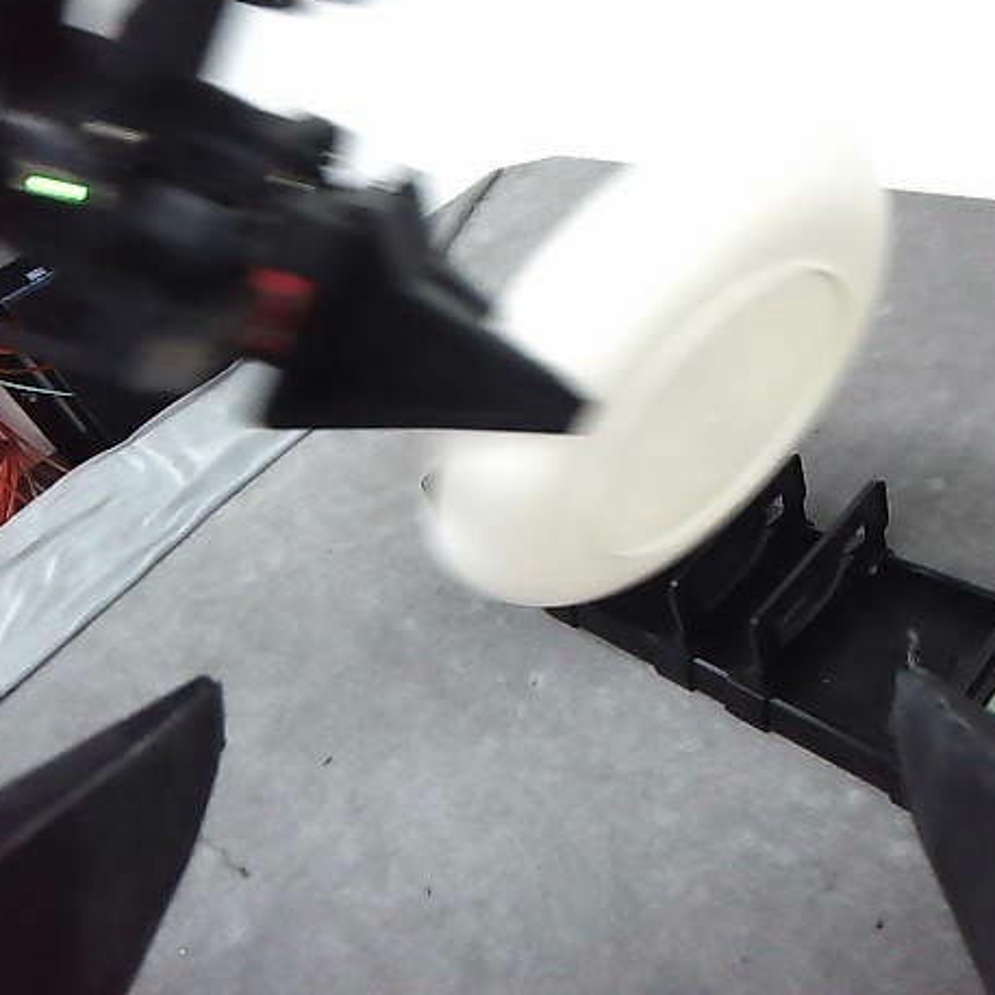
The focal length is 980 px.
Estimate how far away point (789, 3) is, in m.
0.79
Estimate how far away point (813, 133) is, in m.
0.29
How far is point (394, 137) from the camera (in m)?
1.32
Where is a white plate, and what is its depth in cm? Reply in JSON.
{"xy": [702, 300], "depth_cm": 28.5}
